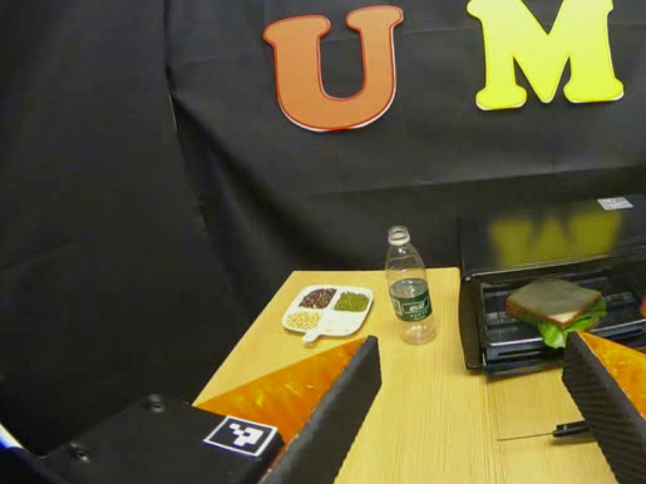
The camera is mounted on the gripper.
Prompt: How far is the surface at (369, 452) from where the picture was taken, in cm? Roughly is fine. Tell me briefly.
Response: 46 cm from the camera.

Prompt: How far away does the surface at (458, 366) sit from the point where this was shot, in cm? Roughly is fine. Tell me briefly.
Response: 57 cm from the camera.

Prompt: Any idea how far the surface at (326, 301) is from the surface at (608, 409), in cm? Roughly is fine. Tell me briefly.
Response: ~70 cm

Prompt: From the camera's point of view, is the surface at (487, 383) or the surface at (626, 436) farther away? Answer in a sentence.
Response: I'd go with the surface at (487, 383).

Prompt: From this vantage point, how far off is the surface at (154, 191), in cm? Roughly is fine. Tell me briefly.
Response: Depth: 92 cm.

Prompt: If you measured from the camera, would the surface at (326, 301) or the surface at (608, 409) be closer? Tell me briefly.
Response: the surface at (608, 409)

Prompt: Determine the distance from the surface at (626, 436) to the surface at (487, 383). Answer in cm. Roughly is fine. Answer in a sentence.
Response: My estimate is 50 cm.

